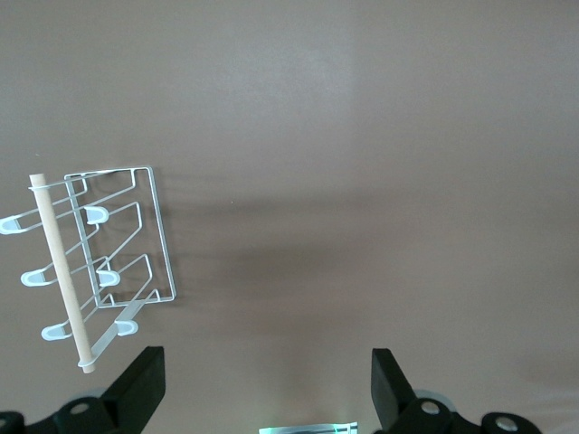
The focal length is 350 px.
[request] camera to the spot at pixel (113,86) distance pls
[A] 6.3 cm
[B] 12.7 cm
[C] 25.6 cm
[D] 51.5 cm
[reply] D
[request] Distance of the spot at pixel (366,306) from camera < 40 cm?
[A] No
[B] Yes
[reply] A
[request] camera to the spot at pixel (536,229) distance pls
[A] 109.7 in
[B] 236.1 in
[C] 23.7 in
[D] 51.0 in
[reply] C
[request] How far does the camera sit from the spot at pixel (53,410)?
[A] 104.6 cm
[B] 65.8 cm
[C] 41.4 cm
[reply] B
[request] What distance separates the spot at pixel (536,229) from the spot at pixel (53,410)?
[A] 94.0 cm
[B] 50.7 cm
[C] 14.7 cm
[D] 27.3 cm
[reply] A
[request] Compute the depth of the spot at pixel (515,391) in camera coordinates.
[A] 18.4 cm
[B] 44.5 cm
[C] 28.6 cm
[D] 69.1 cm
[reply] D
